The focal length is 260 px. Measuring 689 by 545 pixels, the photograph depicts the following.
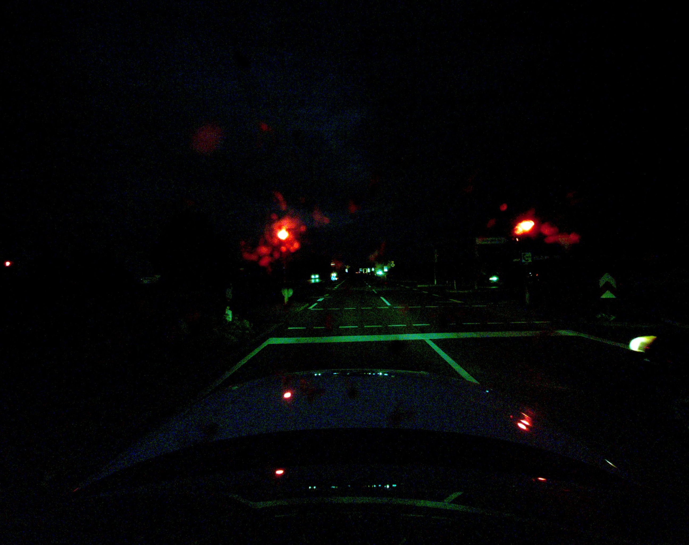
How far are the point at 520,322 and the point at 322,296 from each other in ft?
38.1

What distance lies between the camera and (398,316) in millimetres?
8734

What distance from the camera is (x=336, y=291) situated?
21298 millimetres

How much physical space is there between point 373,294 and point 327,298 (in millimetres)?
3415

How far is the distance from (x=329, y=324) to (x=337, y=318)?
102 centimetres

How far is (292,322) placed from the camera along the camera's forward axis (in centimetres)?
804

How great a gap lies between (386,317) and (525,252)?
288 inches

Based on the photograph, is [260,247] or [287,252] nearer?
[287,252]

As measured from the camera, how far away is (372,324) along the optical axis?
749 cm

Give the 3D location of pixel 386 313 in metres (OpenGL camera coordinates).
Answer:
(1.39, -1.53, -9.52)

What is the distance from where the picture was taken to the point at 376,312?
9.69 m

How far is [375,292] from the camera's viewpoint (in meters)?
20.0

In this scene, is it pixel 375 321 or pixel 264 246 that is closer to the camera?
pixel 375 321

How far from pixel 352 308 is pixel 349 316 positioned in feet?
6.15

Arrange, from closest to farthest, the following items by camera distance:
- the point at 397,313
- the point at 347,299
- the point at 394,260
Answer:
the point at 397,313 → the point at 347,299 → the point at 394,260

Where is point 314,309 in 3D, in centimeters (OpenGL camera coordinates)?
(-146, -159, -1069)

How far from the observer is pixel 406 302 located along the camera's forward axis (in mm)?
12515

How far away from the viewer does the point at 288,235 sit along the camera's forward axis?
12250mm

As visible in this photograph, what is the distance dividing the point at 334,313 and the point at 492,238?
1477 centimetres

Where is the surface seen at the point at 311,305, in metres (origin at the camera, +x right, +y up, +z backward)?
(-1.76, -1.61, -12.03)

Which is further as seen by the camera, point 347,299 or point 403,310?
point 347,299

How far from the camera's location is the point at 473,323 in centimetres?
735

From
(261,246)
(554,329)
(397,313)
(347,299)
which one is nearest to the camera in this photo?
(554,329)
